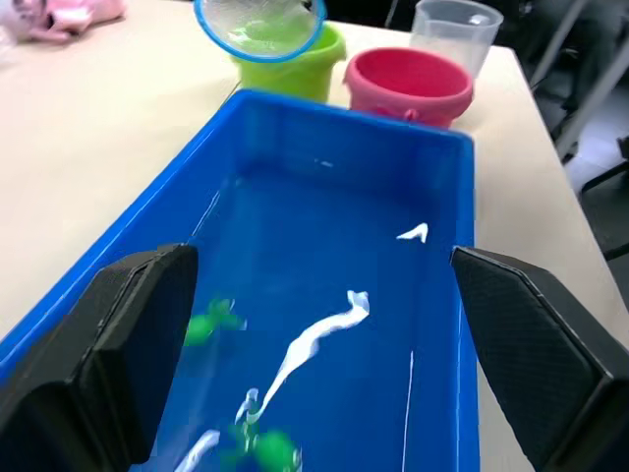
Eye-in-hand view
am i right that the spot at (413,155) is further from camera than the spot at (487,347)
Yep.
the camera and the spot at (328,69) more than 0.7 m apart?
Nope.
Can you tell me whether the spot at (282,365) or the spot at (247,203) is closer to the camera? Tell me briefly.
The spot at (282,365) is closer.
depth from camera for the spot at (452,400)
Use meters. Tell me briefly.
Maybe 0.142 m.
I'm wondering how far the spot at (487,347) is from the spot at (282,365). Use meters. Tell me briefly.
My estimate is 0.137 m.
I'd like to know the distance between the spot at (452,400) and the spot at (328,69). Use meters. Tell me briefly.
About 0.286 m.
